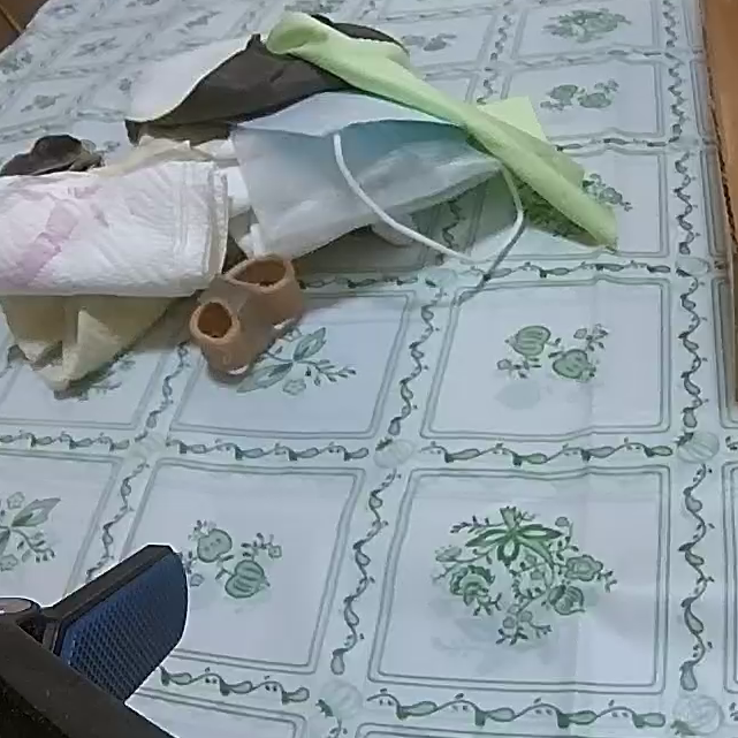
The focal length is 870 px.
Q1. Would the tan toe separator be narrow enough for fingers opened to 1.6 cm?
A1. no

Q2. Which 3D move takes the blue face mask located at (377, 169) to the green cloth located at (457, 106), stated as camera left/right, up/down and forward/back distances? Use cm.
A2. right by 3.1 cm, up by 3.1 cm, forward by 1.9 cm

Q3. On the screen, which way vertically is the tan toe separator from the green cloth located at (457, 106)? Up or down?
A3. down

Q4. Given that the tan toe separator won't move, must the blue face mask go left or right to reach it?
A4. left

